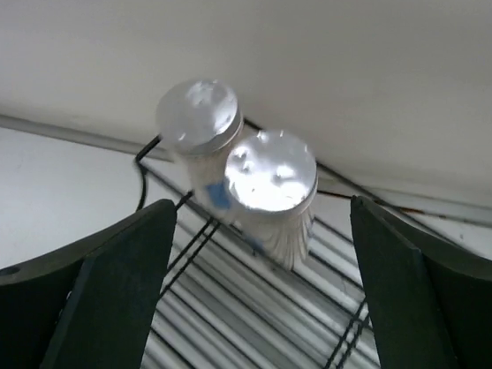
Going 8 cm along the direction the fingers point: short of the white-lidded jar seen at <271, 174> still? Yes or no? No.
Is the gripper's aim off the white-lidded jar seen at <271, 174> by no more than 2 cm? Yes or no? No.
